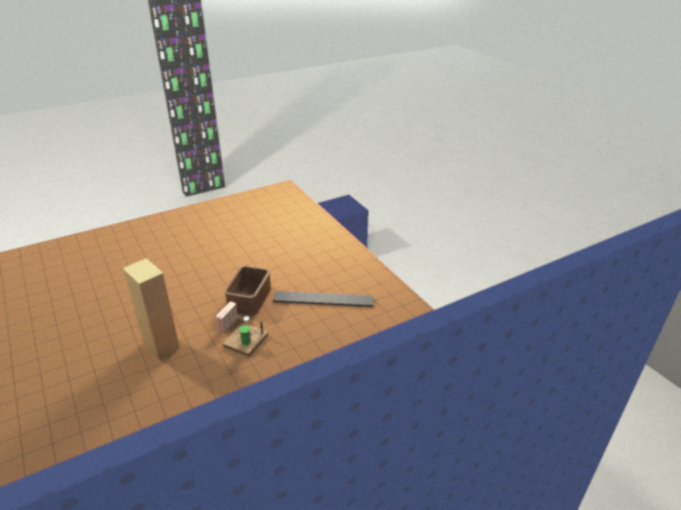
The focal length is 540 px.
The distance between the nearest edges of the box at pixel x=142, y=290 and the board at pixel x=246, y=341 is 8 cm.
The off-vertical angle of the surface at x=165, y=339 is 0 deg.
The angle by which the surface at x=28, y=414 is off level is 0 deg.
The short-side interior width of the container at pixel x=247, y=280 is 6 cm.
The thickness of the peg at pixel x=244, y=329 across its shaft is 2 cm.
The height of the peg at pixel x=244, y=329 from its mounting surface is 3 cm.
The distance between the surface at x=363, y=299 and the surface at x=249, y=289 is 26 cm.
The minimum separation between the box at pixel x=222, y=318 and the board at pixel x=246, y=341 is 2 cm.
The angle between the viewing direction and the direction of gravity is 55 deg.
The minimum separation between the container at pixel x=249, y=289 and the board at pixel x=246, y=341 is 3 cm.
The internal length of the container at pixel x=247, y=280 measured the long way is 10 cm.
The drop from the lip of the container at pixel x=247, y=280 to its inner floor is 5 cm.
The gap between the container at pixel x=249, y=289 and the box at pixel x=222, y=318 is 1 cm.
